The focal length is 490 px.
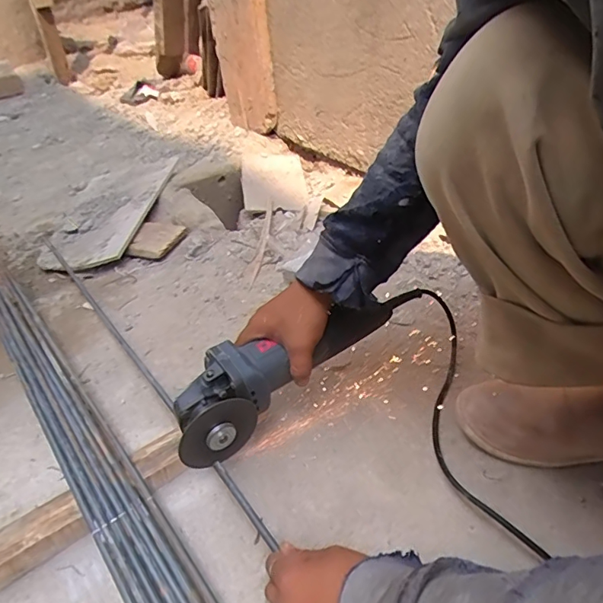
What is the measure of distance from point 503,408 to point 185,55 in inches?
68.72

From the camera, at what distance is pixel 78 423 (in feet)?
1.702

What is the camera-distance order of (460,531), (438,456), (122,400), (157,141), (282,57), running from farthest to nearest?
(157,141) > (282,57) > (122,400) > (438,456) > (460,531)

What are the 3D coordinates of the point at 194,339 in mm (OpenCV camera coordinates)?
(-149, 52, 678)

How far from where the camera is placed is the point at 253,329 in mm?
525

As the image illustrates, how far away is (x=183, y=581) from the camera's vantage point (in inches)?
15.60

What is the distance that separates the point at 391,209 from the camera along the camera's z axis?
44.5 cm

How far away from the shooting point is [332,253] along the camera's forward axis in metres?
0.482

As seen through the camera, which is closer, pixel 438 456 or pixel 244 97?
pixel 438 456

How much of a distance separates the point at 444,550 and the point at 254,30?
983mm

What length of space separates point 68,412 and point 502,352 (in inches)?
17.52

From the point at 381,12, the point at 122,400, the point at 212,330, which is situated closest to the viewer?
the point at 122,400

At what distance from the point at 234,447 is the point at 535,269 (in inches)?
12.53

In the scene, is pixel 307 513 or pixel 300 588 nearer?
pixel 300 588

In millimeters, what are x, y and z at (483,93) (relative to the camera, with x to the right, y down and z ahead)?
(101, -115, 269)

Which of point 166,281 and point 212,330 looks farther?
point 166,281

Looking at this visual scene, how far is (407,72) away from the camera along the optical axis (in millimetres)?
792

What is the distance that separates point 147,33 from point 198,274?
78.62 inches

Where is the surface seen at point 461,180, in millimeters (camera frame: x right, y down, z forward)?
(99, -75, 303)

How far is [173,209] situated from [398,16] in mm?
507

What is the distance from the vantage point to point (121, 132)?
57.95 inches

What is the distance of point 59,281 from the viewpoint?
2.777 ft

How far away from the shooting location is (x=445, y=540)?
1.447 feet
